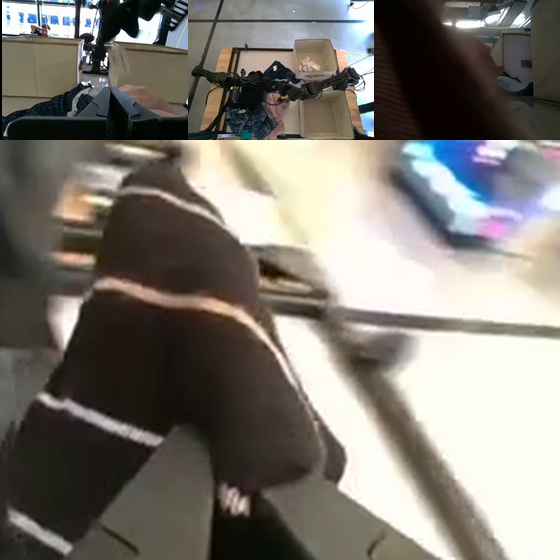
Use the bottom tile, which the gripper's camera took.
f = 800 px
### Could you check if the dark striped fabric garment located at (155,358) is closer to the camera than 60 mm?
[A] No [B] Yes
A

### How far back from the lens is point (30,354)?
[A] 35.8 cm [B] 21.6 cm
A

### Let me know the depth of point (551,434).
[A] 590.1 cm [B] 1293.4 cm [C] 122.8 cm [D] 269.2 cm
D

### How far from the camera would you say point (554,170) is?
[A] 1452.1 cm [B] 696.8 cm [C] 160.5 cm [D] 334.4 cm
D

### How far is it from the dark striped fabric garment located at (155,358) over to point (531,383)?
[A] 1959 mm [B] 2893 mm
B

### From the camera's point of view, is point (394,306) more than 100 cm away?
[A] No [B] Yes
B

